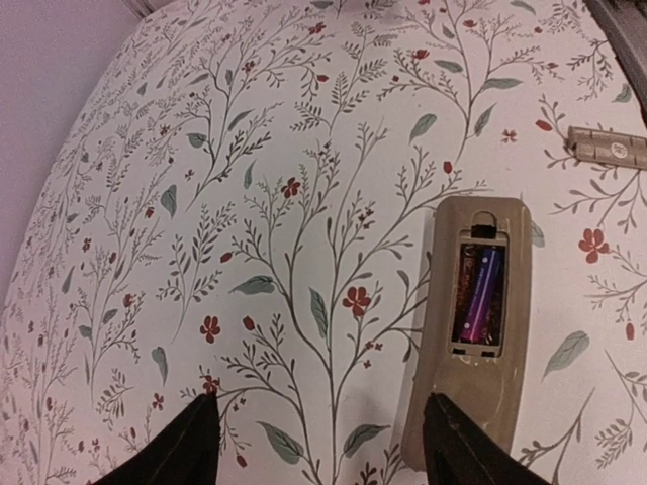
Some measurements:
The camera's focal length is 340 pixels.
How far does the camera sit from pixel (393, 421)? 149 mm
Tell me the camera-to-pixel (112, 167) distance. 333 mm
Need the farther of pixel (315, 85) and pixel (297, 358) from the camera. Pixel (315, 85)
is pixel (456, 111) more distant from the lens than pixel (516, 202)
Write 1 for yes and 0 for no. 1
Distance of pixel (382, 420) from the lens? 151 mm
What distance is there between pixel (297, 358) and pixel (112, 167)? 305 mm
